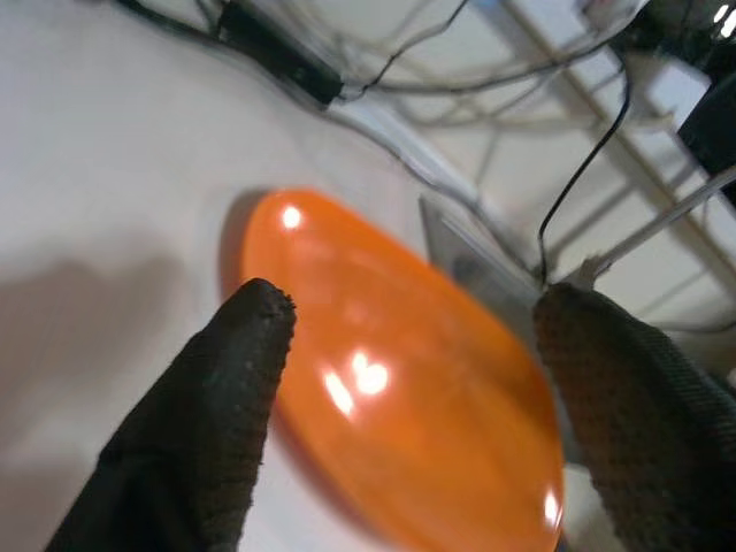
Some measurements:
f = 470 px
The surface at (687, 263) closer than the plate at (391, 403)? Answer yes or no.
no
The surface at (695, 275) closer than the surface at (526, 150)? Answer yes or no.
no
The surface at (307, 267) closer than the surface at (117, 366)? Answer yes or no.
no
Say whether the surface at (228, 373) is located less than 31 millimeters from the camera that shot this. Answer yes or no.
no
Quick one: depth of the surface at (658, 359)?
70 millimeters, roughly.
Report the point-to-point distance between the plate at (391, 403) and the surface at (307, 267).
Somewhere around 87 millimeters.
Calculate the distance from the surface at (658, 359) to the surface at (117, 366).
That's roughly 162 millimeters.
